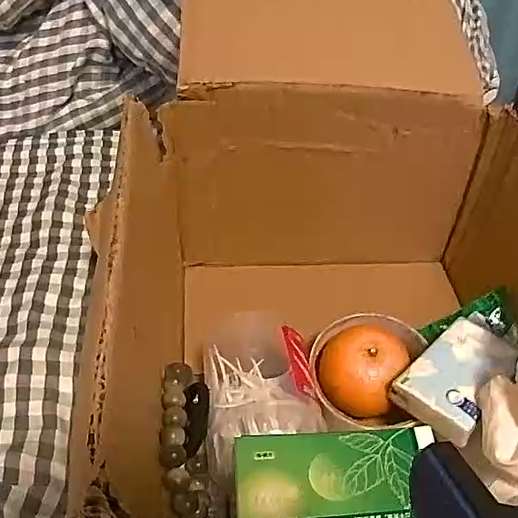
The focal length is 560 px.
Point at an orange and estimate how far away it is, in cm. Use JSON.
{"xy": [359, 360], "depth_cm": 30.9}
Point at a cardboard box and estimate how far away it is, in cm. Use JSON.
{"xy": [323, 94], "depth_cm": 33.2}
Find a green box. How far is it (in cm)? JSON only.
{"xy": [303, 487], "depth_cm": 21.4}
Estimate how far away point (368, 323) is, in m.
0.358
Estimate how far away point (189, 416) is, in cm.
27.7
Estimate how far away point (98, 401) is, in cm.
16.7
